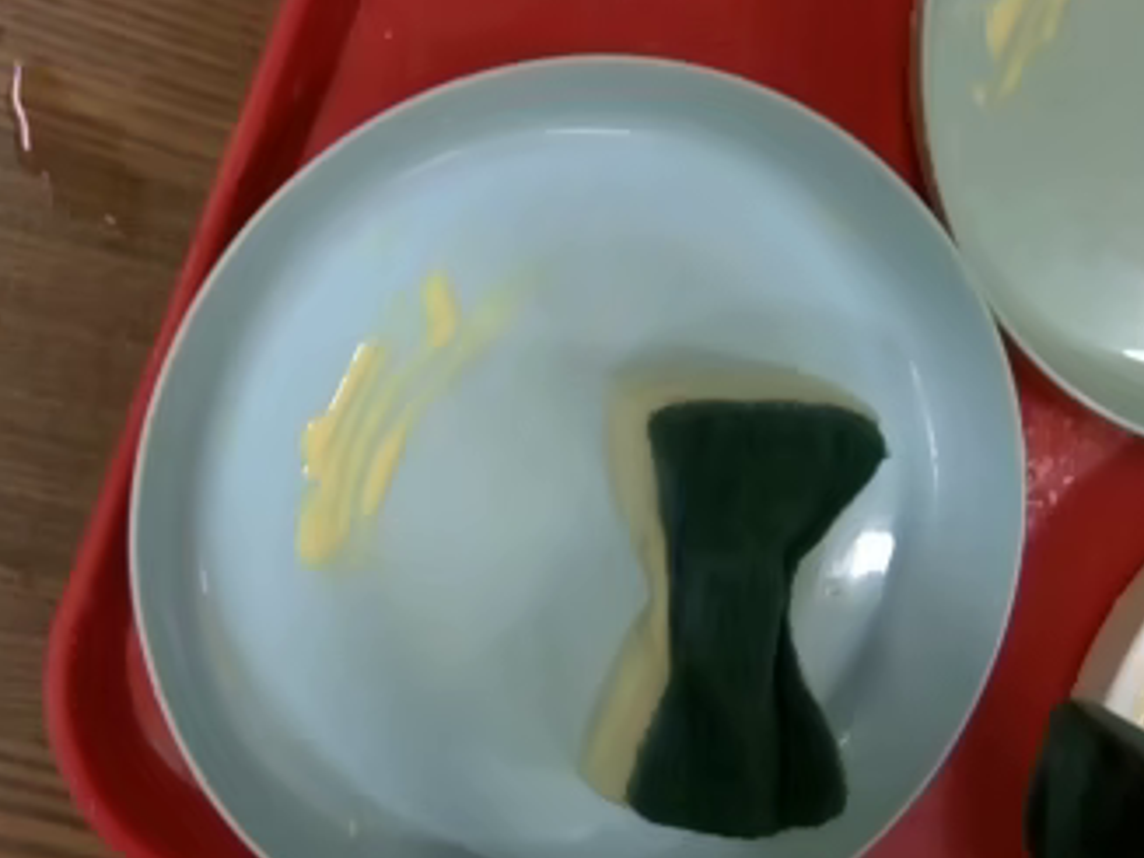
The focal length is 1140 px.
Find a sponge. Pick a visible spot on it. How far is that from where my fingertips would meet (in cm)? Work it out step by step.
Where the fingertips would meet: at (450, 765), depth: about 9.5 cm
Sponge: at (736, 471), depth: about 21.9 cm
Ahead = object depth - fingertip depth = 21.9 - 9.5 = 12.4 cm
Right of the fingertips: about 5.4 cm
Down from the fingertips: about -1.3 cm
Straight-line distance = sqrt(ahead^2 + right^2 + down^2) = sqrt(12.4^2 + 5.4^2 + (-1.3)^2) = 13.6 cm
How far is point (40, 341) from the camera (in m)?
0.224
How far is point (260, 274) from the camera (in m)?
0.222
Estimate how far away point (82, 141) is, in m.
0.222
